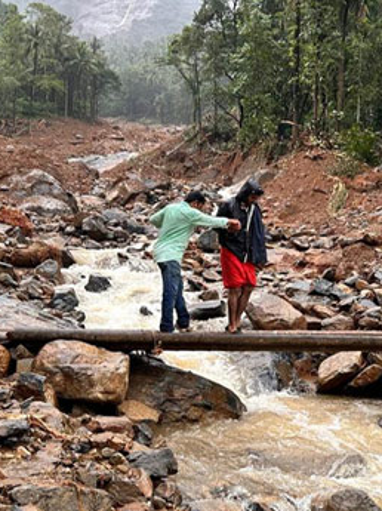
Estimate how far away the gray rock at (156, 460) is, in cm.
490.2
